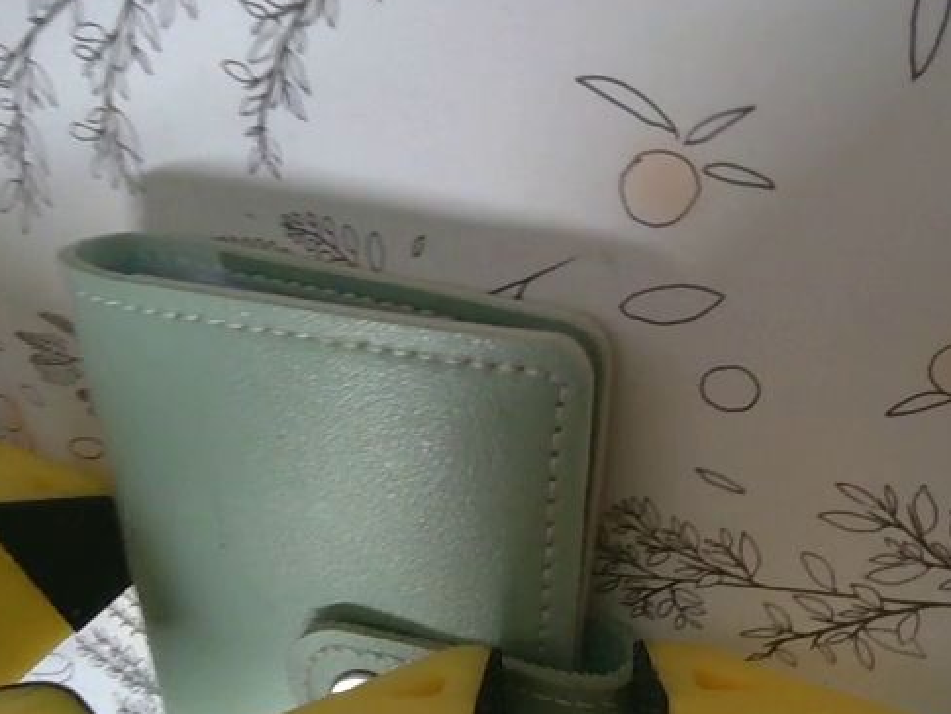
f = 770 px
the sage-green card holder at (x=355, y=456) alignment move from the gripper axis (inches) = 1.0 to the left / 1.1 up
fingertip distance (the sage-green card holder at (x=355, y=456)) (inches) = 1.5
